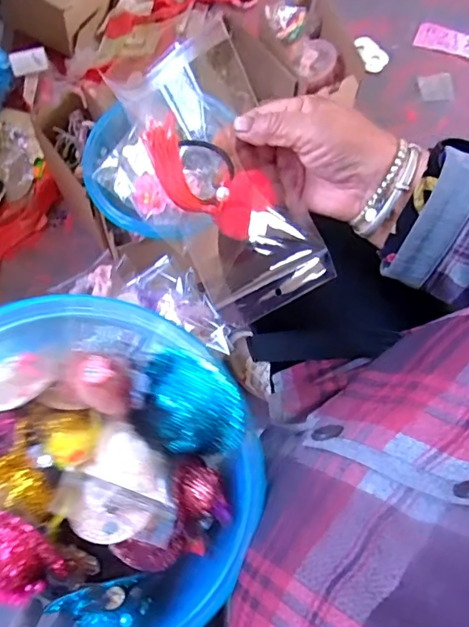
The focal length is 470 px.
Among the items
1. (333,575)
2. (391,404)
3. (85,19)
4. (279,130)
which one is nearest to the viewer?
(333,575)

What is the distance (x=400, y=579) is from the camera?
176 millimetres

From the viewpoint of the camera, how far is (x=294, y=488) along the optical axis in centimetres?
25.3

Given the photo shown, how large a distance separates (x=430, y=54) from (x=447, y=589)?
121.8cm

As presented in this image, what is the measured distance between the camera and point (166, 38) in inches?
43.54

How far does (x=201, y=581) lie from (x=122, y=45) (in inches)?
44.64

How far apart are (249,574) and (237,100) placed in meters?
0.86

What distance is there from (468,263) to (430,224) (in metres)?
0.04

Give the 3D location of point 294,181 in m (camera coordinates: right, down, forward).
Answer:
(0.043, -0.098, 0.404)

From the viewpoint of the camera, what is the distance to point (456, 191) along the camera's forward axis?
1.159 ft

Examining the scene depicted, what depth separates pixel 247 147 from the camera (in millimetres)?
380

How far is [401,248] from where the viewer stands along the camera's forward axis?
0.38 meters

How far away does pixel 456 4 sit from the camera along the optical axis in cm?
124.8

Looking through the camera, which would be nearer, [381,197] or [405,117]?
[381,197]

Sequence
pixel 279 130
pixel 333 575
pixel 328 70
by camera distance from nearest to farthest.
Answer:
pixel 333 575 → pixel 279 130 → pixel 328 70

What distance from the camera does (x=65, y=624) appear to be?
0.26m

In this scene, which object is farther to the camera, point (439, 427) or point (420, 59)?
point (420, 59)

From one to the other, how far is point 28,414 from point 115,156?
42.7 centimetres

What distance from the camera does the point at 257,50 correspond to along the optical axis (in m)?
0.89

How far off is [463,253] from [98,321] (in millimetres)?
256

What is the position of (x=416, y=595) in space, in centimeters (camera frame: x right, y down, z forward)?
(6.6, 10.3, 16.7)

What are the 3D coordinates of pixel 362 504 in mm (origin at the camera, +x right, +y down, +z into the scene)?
(57, 87, 212)

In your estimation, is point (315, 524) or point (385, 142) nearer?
point (315, 524)
